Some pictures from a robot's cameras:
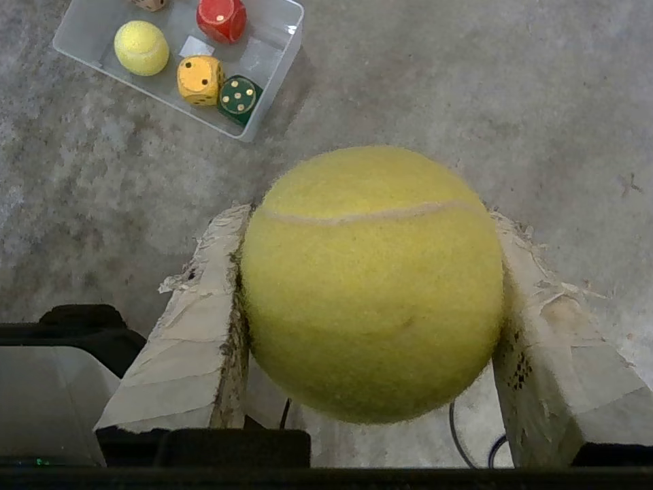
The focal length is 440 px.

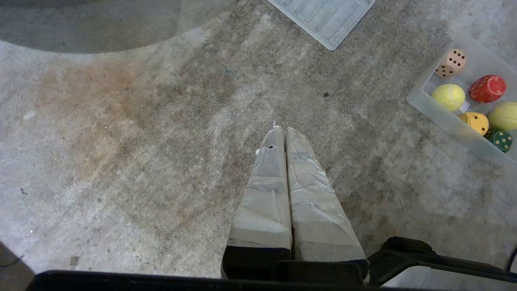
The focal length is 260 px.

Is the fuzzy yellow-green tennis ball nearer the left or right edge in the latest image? Right.
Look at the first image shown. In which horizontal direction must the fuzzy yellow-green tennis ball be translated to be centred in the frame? Right.
